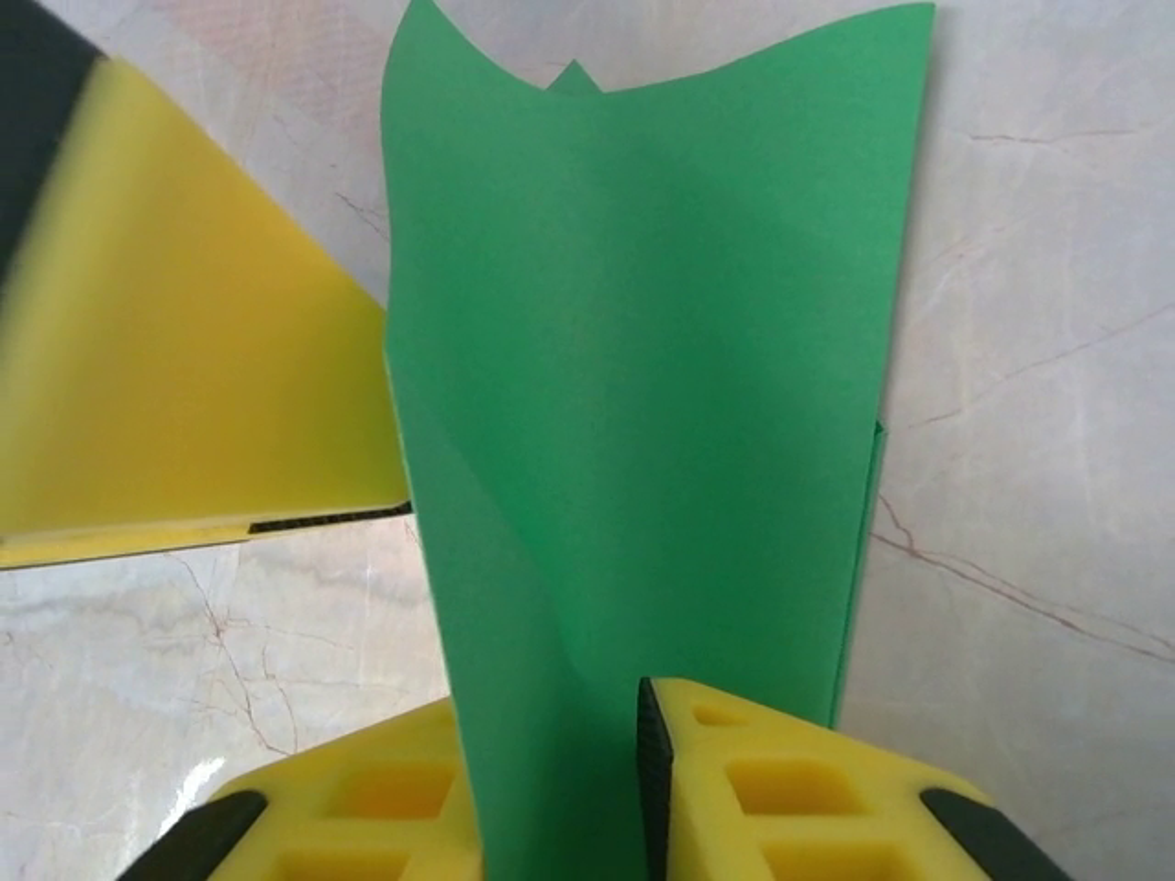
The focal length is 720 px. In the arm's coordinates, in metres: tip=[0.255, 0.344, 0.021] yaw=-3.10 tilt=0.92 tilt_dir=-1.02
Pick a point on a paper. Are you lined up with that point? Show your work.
Paper: pixel (643, 369)
Going straight down, the gripper lands at: (590, 714)
Offset right in the image ≈ 0.006 m
Offset up in the image ≈ 0.049 m
Image right, in the arm's axes = (cos(yaw), sin(yaw)) = (cos(-3.10), sin(-3.10)) = (-0.999, -0.042)
Image up, in the arm's axes = (-sin(yaw), cos(yaw)) = (0.042, -0.999)
Move = offset right × image right + offset up × image up = 0.006 × (-0.999, -0.042) + 0.049 × (0.042, -0.999) = (-0.004, -0.049) m
New position = tip + move = (0.255, 0.344) + (-0.004, -0.049) = (0.251, 0.295) m
Length of the move = √((-0.004)² + (-0.049)²) = 0.049 m
Lined up (within 0.02 m)? 0.049 ≥ 0.02, so no
